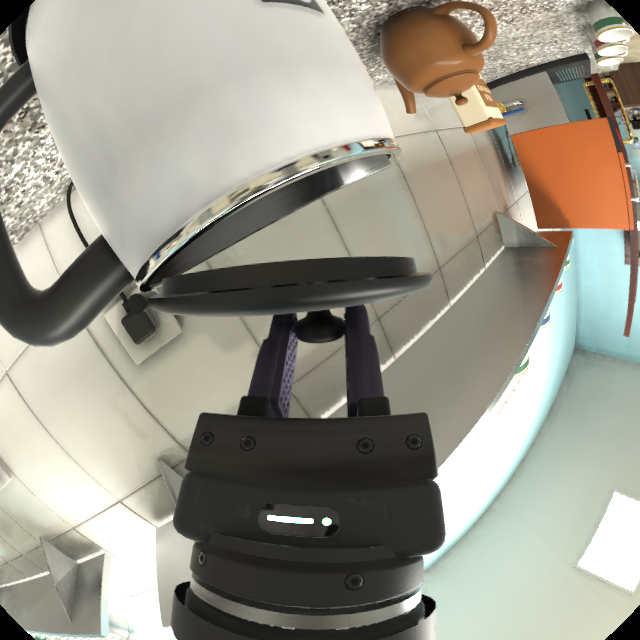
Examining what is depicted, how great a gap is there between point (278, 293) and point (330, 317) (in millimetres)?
64

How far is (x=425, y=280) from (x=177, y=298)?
0.069 meters

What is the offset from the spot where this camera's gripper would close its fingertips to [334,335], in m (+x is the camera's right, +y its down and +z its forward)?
(0.006, 0.008, -0.020)

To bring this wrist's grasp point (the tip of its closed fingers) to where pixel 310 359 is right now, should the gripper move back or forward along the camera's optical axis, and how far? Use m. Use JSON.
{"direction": "forward", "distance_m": 0.286}

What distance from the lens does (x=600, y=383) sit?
1305 millimetres

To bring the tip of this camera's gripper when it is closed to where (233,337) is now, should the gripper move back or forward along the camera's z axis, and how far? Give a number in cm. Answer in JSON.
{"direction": "forward", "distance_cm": 22.6}

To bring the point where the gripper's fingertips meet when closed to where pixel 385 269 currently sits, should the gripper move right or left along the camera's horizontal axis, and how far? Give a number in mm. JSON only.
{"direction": "right", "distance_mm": 17}

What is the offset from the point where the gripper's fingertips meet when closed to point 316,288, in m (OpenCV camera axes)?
(-0.001, -0.005, -0.077)

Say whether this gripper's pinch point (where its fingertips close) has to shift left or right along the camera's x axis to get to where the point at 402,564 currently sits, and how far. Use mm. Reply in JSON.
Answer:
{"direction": "right", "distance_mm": 16}

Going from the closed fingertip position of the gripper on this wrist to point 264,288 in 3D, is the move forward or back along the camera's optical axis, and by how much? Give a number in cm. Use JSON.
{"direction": "back", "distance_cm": 7.8}

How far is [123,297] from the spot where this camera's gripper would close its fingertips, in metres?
0.270

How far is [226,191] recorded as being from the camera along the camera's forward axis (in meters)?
0.046

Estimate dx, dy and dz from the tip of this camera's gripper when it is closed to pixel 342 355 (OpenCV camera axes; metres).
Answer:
(0.038, 0.063, 0.311)

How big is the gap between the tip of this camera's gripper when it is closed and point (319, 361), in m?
0.302

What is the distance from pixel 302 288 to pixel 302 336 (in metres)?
0.060

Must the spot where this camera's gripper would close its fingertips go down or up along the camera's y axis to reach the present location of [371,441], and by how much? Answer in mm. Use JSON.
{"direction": "down", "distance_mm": 33}

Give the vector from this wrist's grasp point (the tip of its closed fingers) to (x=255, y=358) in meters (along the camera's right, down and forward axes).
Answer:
(-0.097, 0.059, 0.245)

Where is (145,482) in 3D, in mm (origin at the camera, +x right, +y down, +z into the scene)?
(-302, 281, 312)

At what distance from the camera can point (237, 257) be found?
1.122 ft

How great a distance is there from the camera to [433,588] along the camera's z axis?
0.904 m
